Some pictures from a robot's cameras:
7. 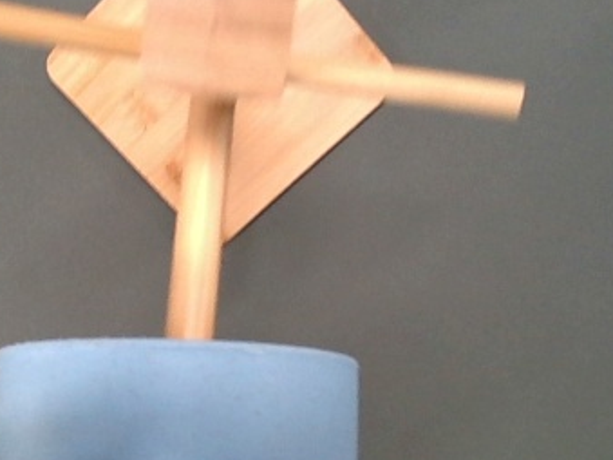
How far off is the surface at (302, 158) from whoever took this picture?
About 462 millimetres.
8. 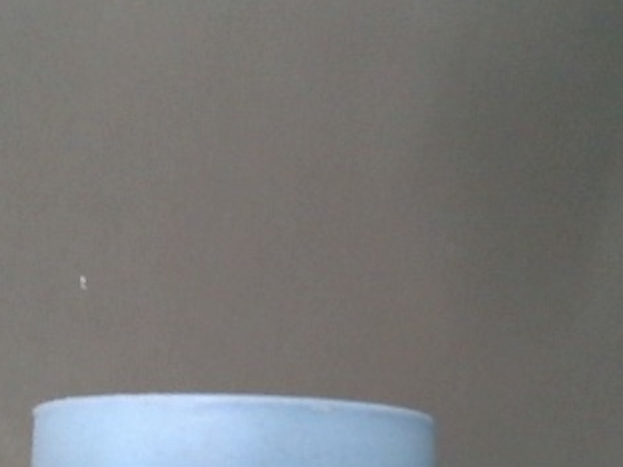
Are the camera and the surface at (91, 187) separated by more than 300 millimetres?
Yes.
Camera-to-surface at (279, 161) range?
About 429 millimetres.
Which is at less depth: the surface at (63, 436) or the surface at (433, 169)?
The surface at (63, 436).
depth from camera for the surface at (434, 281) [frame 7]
About 495 millimetres.
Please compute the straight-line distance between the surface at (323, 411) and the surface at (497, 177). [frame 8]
About 342 millimetres.
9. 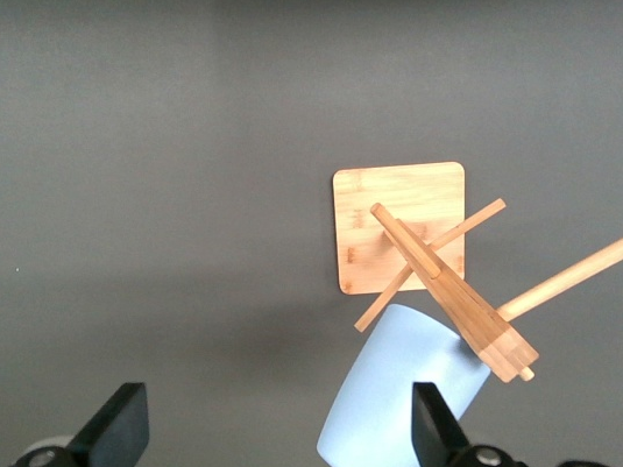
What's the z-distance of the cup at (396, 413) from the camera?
About 264 millimetres.
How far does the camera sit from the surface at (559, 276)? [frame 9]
About 256 millimetres.
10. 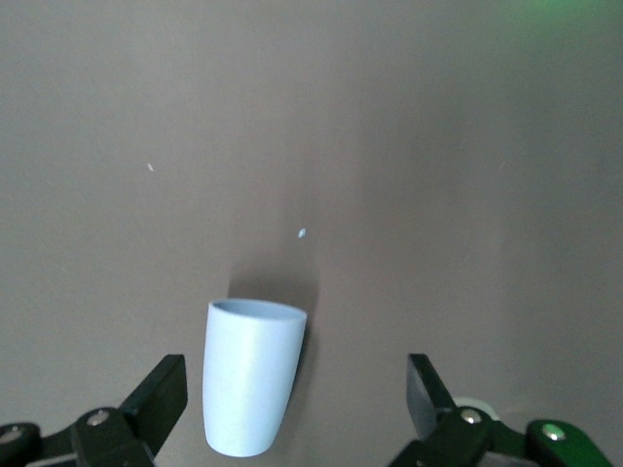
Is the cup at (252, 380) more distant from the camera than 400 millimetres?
No.
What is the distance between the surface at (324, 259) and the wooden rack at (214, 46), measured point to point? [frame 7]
About 370 millimetres.
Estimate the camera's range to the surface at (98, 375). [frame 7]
About 105 millimetres.
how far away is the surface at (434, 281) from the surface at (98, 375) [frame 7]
About 407 millimetres.
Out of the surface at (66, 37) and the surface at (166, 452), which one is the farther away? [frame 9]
The surface at (166, 452).
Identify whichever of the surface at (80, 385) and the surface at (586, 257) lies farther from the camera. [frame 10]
The surface at (586, 257).
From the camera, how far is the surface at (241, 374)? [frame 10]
About 262 millimetres.
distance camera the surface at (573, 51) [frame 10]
About 426 millimetres.
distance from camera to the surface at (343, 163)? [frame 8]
About 431 millimetres.
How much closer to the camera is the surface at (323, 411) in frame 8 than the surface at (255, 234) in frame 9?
466 millimetres.
